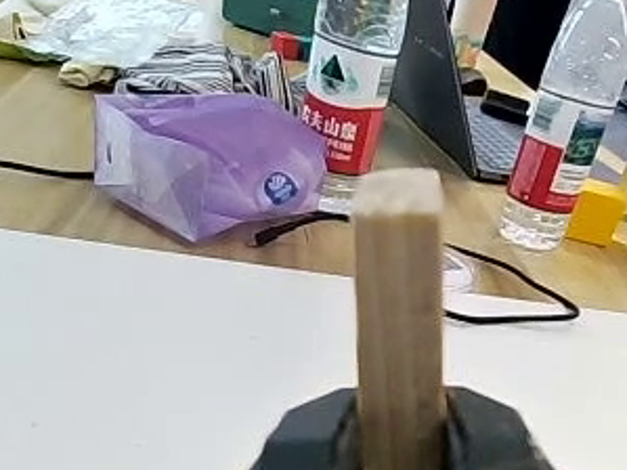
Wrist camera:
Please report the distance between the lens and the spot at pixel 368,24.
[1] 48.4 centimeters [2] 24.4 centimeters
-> [1] 48.4 centimeters
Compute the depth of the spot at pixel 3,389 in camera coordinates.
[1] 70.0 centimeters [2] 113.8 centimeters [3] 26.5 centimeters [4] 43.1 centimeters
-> [3] 26.5 centimeters
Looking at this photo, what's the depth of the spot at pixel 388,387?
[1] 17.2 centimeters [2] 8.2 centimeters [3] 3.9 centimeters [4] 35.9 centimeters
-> [2] 8.2 centimeters
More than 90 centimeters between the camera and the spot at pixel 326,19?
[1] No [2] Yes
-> [1] No
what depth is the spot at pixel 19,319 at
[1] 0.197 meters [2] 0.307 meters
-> [2] 0.307 meters
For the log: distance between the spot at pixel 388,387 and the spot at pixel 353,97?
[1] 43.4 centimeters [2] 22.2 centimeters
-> [1] 43.4 centimeters
